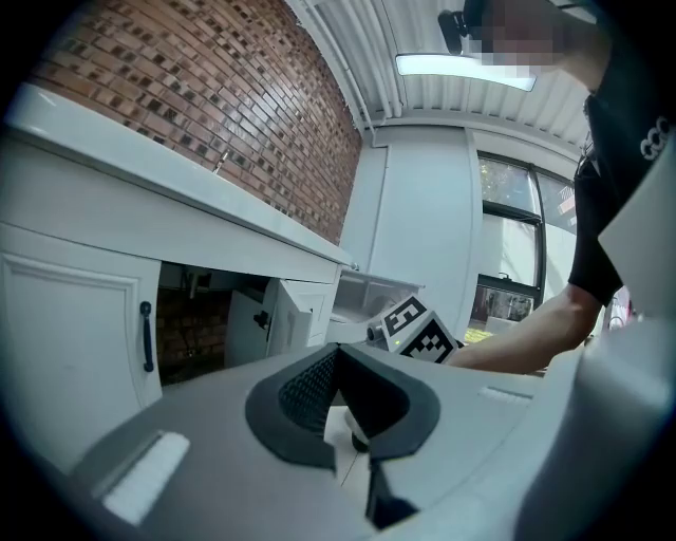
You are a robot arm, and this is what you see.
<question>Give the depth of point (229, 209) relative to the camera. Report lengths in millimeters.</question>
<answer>About 214 millimeters.</answer>
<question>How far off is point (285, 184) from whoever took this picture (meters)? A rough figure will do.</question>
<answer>About 0.91 meters.</answer>
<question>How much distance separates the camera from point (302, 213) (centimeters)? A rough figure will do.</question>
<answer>About 111 centimeters.</answer>
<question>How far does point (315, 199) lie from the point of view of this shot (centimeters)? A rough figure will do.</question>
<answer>About 121 centimeters.</answer>
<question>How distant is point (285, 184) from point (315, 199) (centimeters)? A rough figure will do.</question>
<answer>About 33 centimeters.</answer>
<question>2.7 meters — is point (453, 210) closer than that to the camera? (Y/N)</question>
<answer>Y.</answer>
